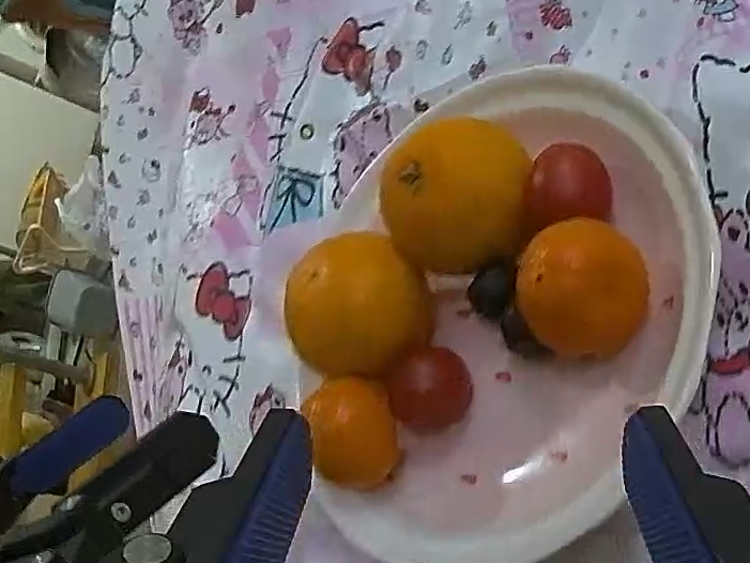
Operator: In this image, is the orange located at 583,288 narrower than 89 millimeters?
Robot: yep
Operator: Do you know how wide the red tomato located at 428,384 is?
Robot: 32 millimeters
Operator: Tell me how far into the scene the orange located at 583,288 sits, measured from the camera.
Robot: 200 millimeters
